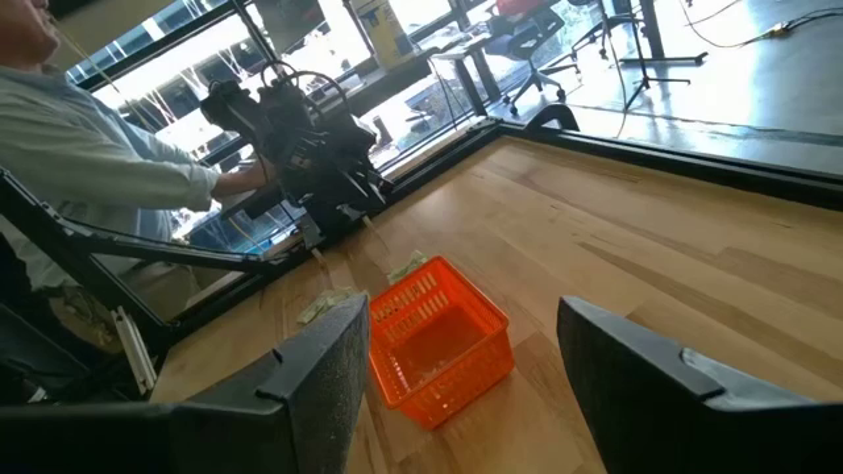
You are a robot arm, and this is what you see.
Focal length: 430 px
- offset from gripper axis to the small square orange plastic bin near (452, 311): 16 millimeters to the right, 178 millimeters down
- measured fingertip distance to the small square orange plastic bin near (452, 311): 355 millimeters
